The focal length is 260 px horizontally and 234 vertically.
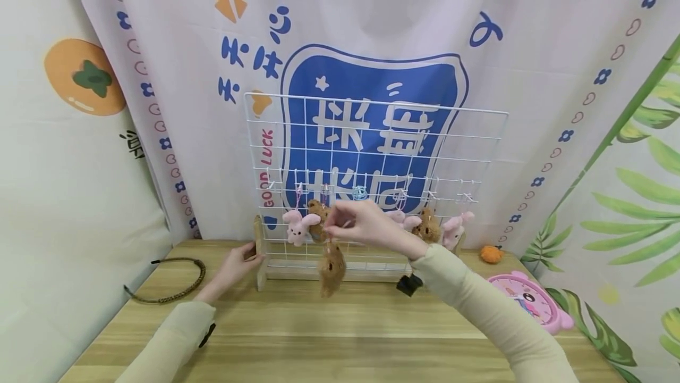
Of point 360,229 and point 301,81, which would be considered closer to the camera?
point 360,229

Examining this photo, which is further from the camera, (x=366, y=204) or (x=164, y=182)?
(x=164, y=182)

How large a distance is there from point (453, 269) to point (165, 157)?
69.5 centimetres

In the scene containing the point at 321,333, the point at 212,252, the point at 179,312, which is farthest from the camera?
the point at 212,252

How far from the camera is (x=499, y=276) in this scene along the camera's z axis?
677mm

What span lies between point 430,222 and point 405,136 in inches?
8.41

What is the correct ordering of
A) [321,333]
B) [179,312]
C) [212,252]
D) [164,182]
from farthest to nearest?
[212,252]
[164,182]
[321,333]
[179,312]

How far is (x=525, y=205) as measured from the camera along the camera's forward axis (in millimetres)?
708

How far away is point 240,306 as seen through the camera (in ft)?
1.804

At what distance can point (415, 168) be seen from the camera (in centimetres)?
64.7

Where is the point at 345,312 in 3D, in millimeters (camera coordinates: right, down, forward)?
(-6, 298, 571)

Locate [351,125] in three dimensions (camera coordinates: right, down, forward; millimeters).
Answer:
(8, -164, 572)

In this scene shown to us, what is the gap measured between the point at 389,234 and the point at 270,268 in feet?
1.321

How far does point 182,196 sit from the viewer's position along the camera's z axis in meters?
0.703

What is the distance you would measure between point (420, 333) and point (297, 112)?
1.911 ft

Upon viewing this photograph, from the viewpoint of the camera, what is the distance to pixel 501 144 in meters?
0.596

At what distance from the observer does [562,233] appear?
25.85 inches

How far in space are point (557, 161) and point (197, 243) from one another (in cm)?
98.8

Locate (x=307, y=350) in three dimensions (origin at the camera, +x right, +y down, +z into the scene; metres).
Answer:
(-0.078, 0.340, 0.493)

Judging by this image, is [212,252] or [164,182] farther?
[212,252]

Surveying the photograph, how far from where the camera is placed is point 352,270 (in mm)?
635

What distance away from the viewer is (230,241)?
0.750 meters

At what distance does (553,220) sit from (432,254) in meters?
0.556
